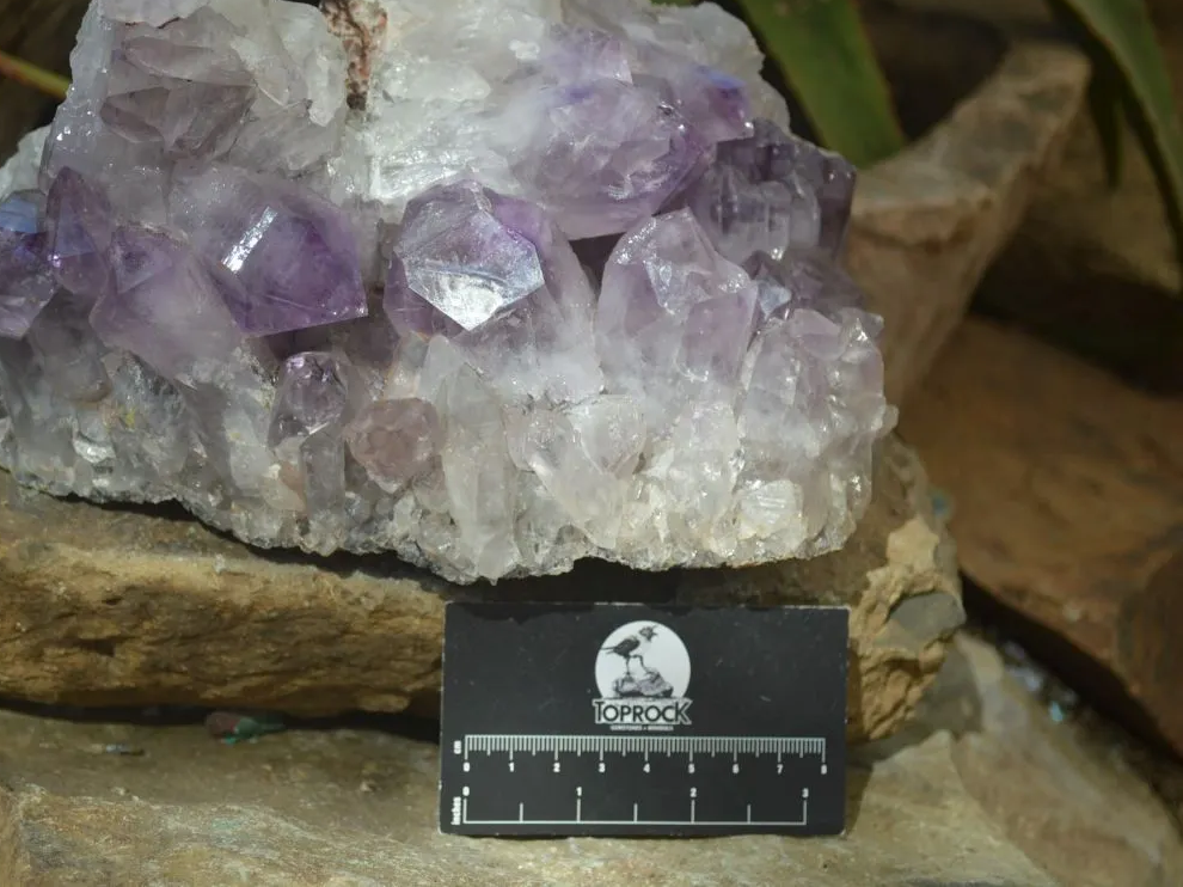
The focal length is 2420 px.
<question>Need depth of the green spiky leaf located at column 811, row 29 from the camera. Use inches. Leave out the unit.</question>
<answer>29.5</answer>
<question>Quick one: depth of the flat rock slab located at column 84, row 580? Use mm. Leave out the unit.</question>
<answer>542</answer>
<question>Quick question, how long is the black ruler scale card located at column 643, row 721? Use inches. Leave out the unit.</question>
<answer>3.6</answer>
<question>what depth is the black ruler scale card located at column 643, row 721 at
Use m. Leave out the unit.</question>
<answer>0.546</answer>
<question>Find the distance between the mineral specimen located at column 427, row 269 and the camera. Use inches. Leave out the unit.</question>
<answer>20.8</answer>
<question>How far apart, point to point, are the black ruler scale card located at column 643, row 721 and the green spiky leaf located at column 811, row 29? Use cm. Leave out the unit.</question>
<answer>28.4</answer>
